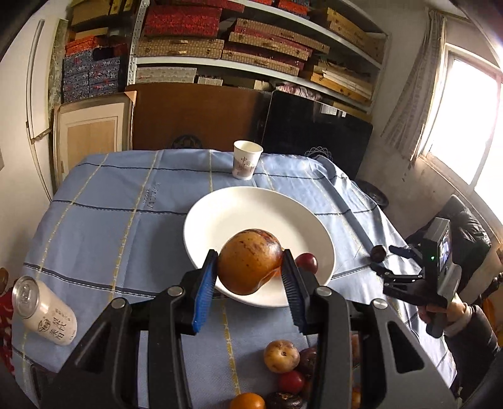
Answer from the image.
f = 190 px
Please report the distance between the lens and the white oval plate @ (229, 210). Roughly is fine.
Answer: 14 inches
If I'm looking through this camera, how far away is the small red fruit @ (306, 260)? Roughly is fine.
Answer: 11 inches
what length is the paper cup @ (247, 152)
Roughly is fine.
Answer: 4 inches
